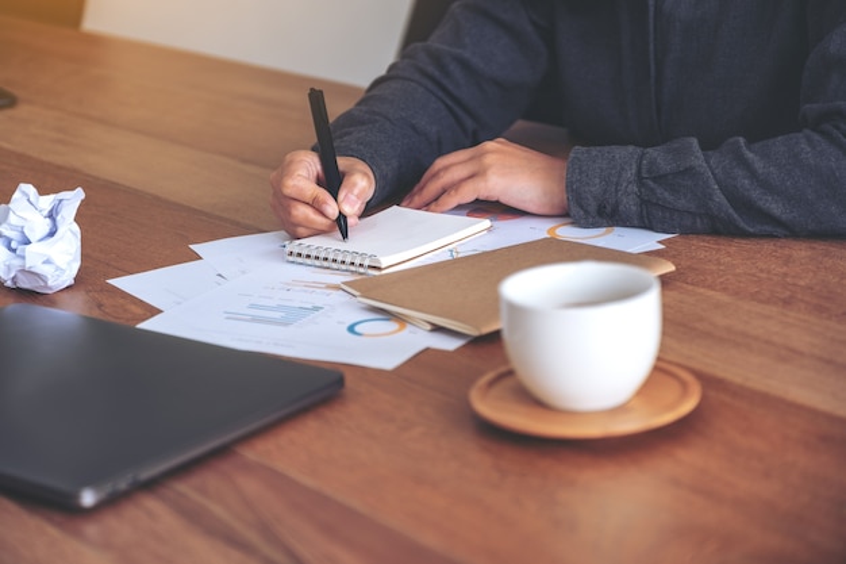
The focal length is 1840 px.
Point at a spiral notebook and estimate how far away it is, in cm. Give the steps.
Position in the image: (385, 241)
Opposite edges: (285, 257), (488, 222)
Size in pixels = √((488 − 285)² + (257 − 222)²) = 206 px
Physical size ≈ 16.6 cm
Depth = focal length × physical size / size in pixels = 1840 × 16.6 / 206 = 148.3 cm
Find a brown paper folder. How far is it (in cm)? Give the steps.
Position in the image: (476, 282)
Opposite edges: (360, 300), (670, 263)
Size in pixels = √((670 − 360)² + (300 − 263)²) = 312 px
Physical size ≈ 22.8 cm
Depth = focal length × physical size / size in pixels = 1840 × 22.8 / 312 = 134.5 cm
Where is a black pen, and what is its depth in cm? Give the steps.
Position in the image: (327, 152)
Opposite edges: (314, 88), (345, 240)
Size in pixels = √((345 − 314)² + (240 − 88)²) = 155 px
Physical size ≈ 12.9 cm
Depth = focal length × physical size / size in pixels = 1840 × 12.9 / 155 = 153.1 cm
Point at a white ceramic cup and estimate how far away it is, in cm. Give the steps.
Position in the image: (581, 332)
Opposite edges: (503, 326), (660, 337)
Size in pixels = √((660 − 503)² + (337 − 326)²) = 157 px
Physical size ≈ 9.4 cm
Depth = focal length × physical size / size in pixels = 1840 × 9.4 / 157 = 110.2 cm
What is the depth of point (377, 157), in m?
1.68
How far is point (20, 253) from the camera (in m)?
1.41
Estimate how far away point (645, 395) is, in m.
1.14
